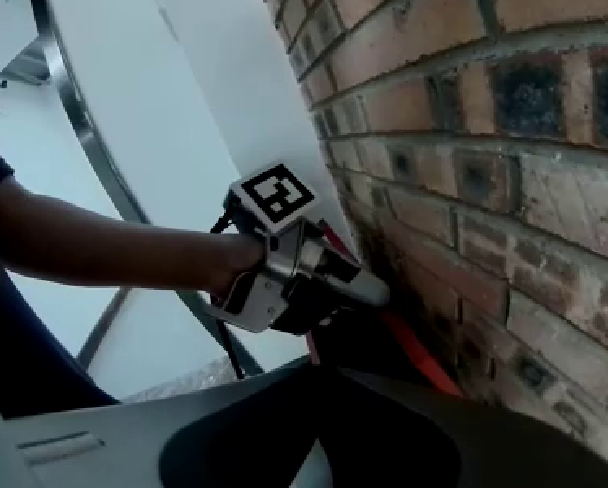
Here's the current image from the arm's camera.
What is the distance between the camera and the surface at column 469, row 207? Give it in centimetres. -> The camera is 18.5 centimetres from the surface at column 469, row 207.
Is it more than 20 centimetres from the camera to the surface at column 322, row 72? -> yes
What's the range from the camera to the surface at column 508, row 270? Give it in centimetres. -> About 16.7 centimetres.
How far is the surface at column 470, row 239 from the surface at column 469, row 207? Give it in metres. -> Best guess: 0.034 metres.
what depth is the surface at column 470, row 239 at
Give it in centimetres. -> Estimated at 20.0 centimetres.
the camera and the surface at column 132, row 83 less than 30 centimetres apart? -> no
